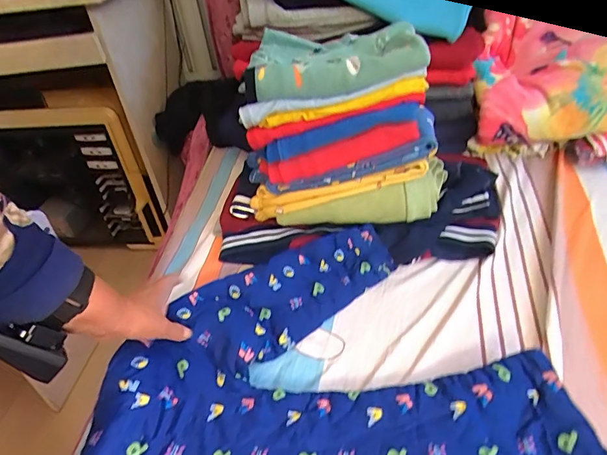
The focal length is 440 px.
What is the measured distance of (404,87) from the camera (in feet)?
2.098

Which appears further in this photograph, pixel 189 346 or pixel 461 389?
pixel 189 346

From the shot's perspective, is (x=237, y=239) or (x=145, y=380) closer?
(x=145, y=380)

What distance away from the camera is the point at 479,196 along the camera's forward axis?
0.692 metres

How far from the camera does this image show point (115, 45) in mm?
981

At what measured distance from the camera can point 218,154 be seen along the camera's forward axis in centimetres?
96.5

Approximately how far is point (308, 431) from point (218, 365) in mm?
130

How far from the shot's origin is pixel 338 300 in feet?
1.951

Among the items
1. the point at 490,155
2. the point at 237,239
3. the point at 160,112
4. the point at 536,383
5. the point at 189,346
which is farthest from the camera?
the point at 160,112

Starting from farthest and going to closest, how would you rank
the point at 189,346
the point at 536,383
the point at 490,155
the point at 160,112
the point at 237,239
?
the point at 160,112 → the point at 490,155 → the point at 237,239 → the point at 189,346 → the point at 536,383

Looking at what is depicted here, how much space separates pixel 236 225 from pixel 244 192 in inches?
2.34

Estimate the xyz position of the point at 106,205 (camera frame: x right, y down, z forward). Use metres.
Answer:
(-0.554, -0.063, 1.245)

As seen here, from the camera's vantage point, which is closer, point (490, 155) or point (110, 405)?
point (110, 405)

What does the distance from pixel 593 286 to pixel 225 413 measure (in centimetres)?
51.4

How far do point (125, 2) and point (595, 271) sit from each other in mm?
1076

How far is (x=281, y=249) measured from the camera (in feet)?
2.271

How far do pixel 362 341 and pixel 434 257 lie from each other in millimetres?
187

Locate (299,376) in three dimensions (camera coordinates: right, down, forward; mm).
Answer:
(-4, 182, 542)

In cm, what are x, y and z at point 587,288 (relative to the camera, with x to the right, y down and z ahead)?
(39.1, 8.4, 61.0)

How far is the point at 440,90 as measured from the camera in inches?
32.63

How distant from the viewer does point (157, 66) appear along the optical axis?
1.113m

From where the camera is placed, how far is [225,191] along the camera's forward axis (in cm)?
84.5

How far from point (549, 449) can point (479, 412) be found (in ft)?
0.216
